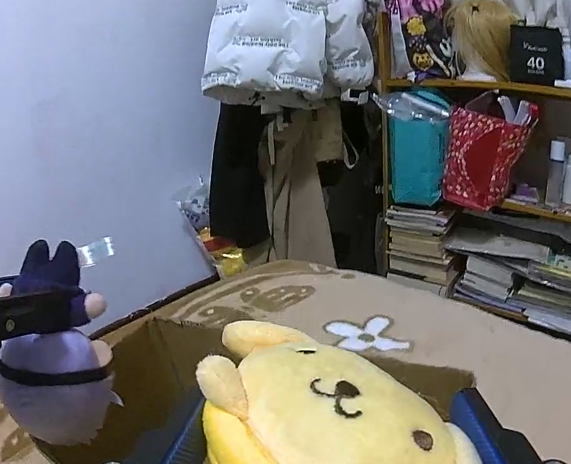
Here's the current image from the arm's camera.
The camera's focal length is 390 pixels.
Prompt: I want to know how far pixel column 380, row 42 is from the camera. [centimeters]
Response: 98.9 centimeters

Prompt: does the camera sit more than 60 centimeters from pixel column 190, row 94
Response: yes

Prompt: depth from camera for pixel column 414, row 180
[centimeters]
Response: 103.1 centimeters

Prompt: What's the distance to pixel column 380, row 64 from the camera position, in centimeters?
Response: 101.0 centimeters

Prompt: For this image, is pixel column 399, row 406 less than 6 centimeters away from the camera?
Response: no

